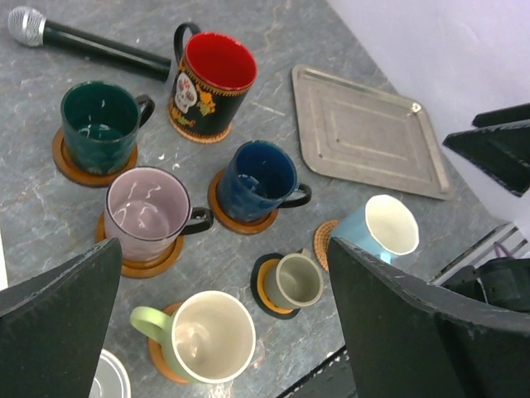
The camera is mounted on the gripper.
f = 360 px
[request] Left or right of the gripper: the dark brown coaster at (148, 269)?
[reply] left
[request] find the forward offset of the pale green cup at (204, 336) from the fingertips along the approach axis
(in metres) Just the number.
[reply] 0.063
[request] Is the pale green cup at (204, 336) left or right of the gripper, and by how much? (in metres) Just the number. Positive means right.
[reply] -0.026
[request] Compare the dark blue cup at (248, 203) and the orange coaster at (77, 176): which is nearer the fingertips?
[reply] dark blue cup
